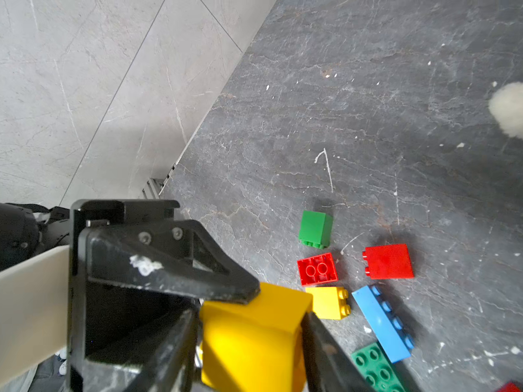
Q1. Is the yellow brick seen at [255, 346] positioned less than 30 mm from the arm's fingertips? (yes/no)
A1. Yes

